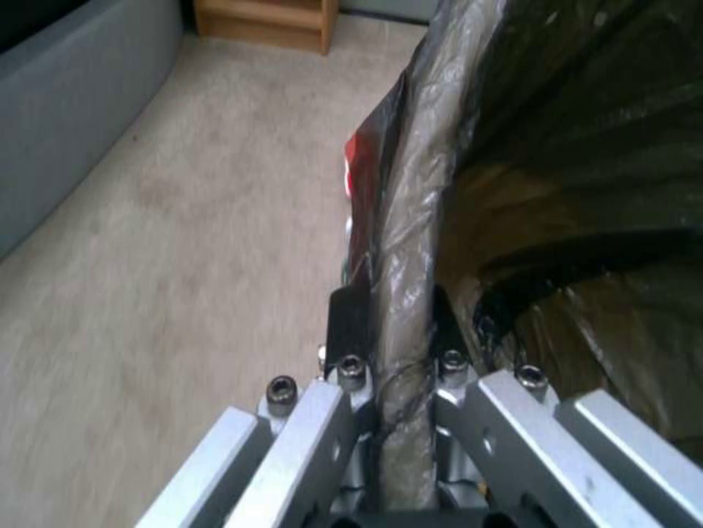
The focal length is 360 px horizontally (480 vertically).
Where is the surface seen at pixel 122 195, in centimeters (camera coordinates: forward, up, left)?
(66.3, 10.0, 42.3)

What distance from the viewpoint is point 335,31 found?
122.0cm

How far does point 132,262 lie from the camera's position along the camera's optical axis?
22.80 inches

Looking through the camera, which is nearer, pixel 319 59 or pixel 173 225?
pixel 173 225

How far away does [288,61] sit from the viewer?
1.052 metres

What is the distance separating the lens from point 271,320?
54.6cm

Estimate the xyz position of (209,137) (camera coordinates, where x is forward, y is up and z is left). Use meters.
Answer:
(0.798, 0.215, 0.315)

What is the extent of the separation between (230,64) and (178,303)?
2.145 feet

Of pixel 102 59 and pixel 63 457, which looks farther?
pixel 102 59

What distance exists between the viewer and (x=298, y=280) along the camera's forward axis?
23.48 inches

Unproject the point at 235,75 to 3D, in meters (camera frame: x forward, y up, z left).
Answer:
(0.967, 0.385, 0.312)

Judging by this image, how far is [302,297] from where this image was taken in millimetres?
577

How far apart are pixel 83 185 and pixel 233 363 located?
1.402ft

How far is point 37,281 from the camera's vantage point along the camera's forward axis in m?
0.533

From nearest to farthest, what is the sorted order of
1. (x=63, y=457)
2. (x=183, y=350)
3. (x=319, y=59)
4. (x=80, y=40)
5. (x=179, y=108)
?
(x=63, y=457) < (x=183, y=350) < (x=80, y=40) < (x=179, y=108) < (x=319, y=59)

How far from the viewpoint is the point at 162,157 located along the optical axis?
2.428 feet

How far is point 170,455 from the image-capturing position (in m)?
0.424

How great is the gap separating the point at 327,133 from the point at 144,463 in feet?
2.073

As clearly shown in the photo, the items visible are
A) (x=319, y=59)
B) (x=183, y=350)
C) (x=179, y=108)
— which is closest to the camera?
(x=183, y=350)

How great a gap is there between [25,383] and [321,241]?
432 mm

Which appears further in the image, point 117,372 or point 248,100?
point 248,100

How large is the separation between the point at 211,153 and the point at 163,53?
0.994ft

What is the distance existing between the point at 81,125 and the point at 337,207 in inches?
19.06
